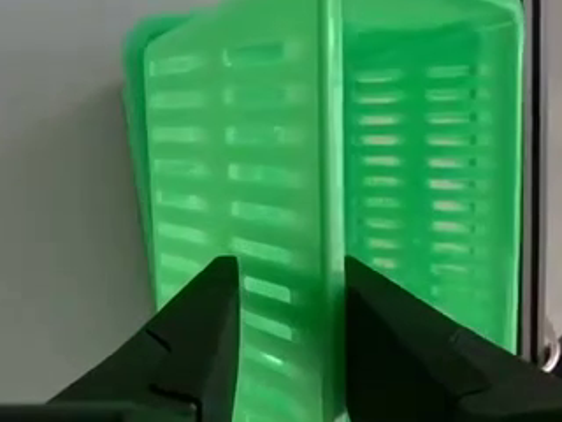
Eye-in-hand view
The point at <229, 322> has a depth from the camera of 7.9cm.
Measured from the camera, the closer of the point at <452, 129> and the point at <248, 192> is the point at <248, 192>.
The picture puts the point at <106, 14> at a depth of 17.1cm.
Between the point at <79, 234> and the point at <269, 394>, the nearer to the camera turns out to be the point at <269, 394>.
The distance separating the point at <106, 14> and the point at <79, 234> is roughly 6.9cm.
